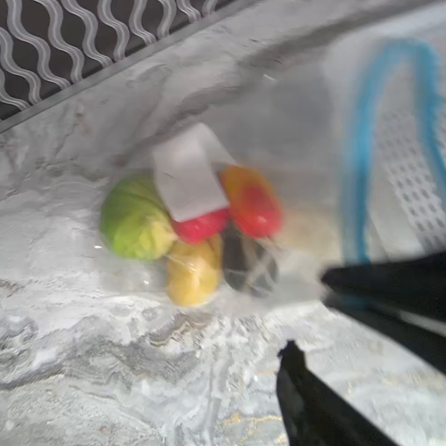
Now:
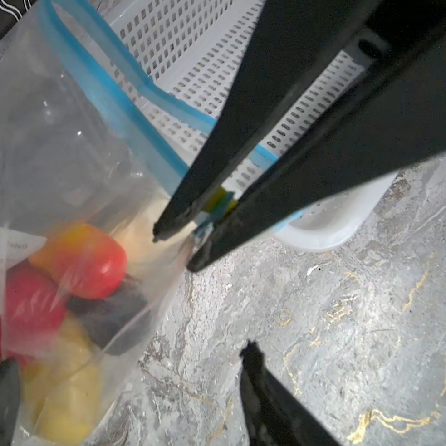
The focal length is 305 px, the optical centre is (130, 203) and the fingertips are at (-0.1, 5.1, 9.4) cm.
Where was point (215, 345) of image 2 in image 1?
[301, 324]
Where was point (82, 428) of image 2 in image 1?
[185, 299]
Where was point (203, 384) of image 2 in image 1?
[277, 338]
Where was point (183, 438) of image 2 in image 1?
[241, 356]
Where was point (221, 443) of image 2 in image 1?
[266, 380]
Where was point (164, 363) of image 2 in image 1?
[256, 306]
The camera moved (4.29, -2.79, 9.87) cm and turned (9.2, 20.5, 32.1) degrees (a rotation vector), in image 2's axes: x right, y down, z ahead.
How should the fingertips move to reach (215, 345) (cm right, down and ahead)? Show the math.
Same point in image 1: (301, 324)
Lens distortion: small
Corrected for the turn = (301, 324) rotated by (-9.2, -20.5, -32.1) degrees = (231, 286)
Disparity in y = 286 - 345 = -59 px
Pixels from centre = 286 - 203 = 83 px
Depth = (focal length * move down - pixels from centre * move ahead) / disparity = (305 * (-2.79) - 83 * 9.87) / (-59) = (-850.95 - 819.21) / (-59) = -1670.16 / (-59) = 28.3 cm
Right of the camera: about 7.9 cm
Down from the camera: about 12.3 cm
From the fingertips = (right, down, depth) - fingertips = (7.9, 12.3, 28.3) - (-0.1, 5.1, 9.4) = (8.0, 7.2, 18.9) cm
Between the fingers? no
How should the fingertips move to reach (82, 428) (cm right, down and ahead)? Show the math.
Same point in image 1: (185, 299)
Lens distortion: small
Corrected for the turn = (185, 299) rotated by (-9.2, -20.5, -32.1) degrees = (138, 334)
Disparity in y = 334 - 428 = -94 px
Pixels from centre = 334 - 203 = 131 px
Depth = (focal length * move down - pixels from centre * move ahead) / disparity = (305 * (-2.79) - 131 * 9.87) / (-94) = (-850.95 - 1292.97) / (-94) = -2143.92 / (-94) = 22.8 cm
Right of the camera: about -3.6 cm
Down from the camera: about 15.7 cm
From the fingertips = (right, down, depth) - fingertips = (-3.6, 15.7, 22.8) - (-0.1, 5.1, 9.4) = (-3.5, 10.6, 13.4) cm
Between the fingers? no
